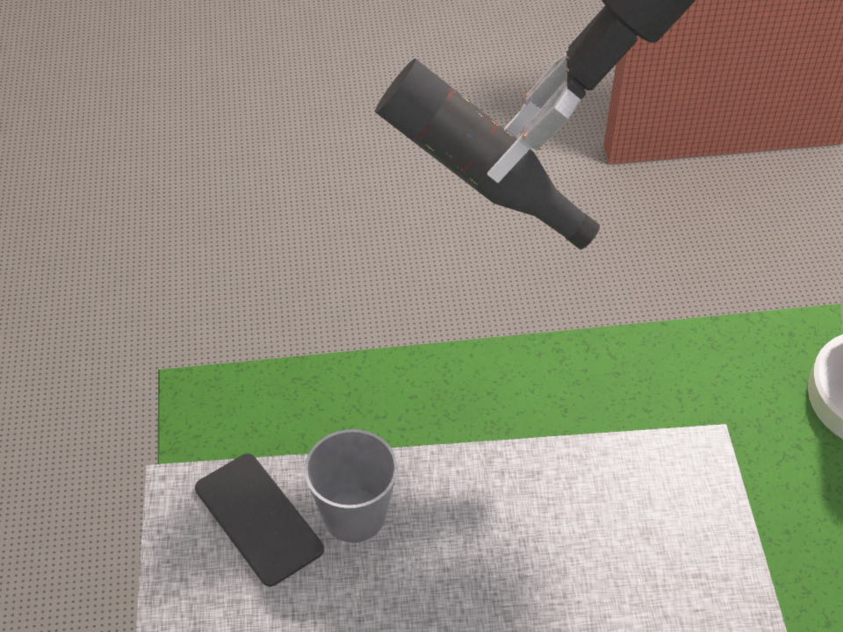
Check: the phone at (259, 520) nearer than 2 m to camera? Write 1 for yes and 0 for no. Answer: 1
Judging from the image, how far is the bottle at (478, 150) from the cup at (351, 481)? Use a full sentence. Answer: Measured point to point, the bottle at (478, 150) and the cup at (351, 481) are 0.36 m apart.
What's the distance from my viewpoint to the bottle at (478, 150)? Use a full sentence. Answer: The camera depth at the bottle at (478, 150) is 1.13 m.
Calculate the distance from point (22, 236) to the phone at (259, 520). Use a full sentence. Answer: Taking depth into account, point (22, 236) and the phone at (259, 520) are 1.42 m apart.
